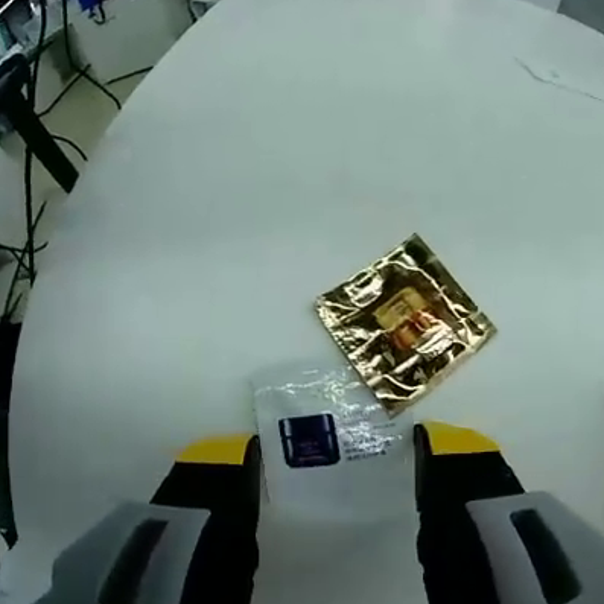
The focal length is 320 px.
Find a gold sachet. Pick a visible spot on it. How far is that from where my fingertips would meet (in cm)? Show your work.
Where the fingertips would meet: pixel (328, 404), depth ≈ 12.4 cm
Gold sachet: pixel (405, 323), depth ≈ 14.4 cm
Ahead = object depth − fingertip depth = 14.4 − 12.4 = 2.0 cm
Right of the fingertips ≈ 3.5 cm
Down from the fingertips ≈ -3.1 cm
Straight-line distance = √(ahead² + right² + down²) = √(2.0² + 3.5² + (-3.1)²) = 5.1 cm
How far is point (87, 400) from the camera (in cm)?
13.1
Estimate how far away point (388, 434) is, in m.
0.123
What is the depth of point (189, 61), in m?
0.284
